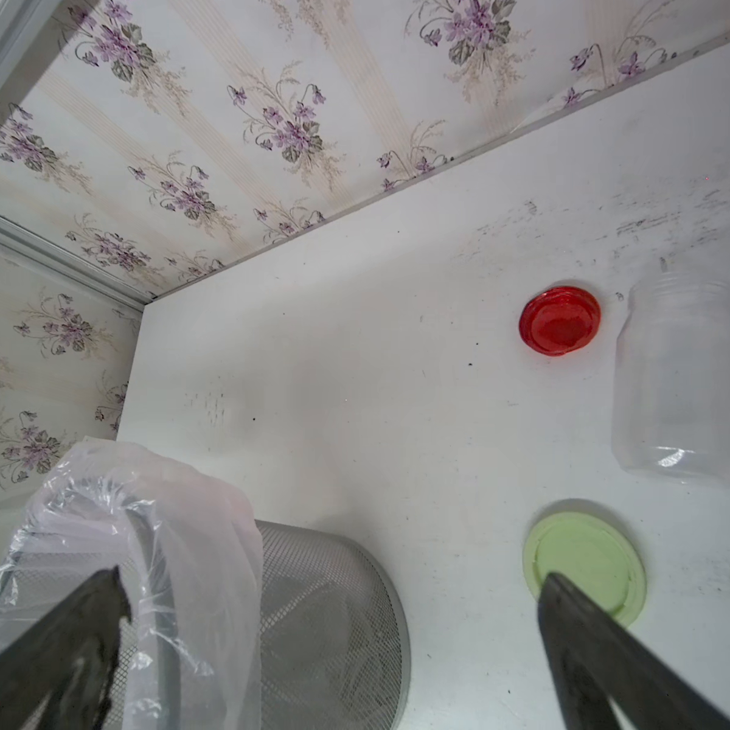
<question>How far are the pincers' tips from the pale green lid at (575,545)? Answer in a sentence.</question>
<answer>The straight-line distance between the gripper tips and the pale green lid at (575,545) is 310 millimeters.</answer>
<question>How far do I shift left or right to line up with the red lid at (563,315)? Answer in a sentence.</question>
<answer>To line the gripper up with the red lid at (563,315), it needs to move 215 millimeters right.</answer>
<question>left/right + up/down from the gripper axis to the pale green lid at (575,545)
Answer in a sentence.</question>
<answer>In gripper coordinates, pointing the fingers straight at the pale green lid at (575,545) calls for a shift of 194 millimeters right and 176 millimeters down.</answer>
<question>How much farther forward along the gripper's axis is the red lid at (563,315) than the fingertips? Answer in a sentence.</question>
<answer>The gripper's remaining advance to be level with the red lid at (563,315) is 295 millimeters.</answer>
